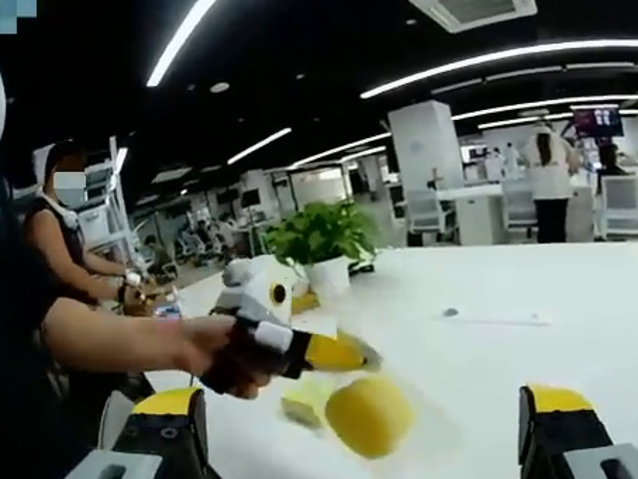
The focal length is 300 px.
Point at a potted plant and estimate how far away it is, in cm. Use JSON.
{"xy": [326, 237], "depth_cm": 91.1}
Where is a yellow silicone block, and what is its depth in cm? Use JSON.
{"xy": [369, 413], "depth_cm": 20.8}
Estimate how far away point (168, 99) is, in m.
2.65
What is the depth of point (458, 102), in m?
5.53
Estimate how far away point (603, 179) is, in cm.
176.6
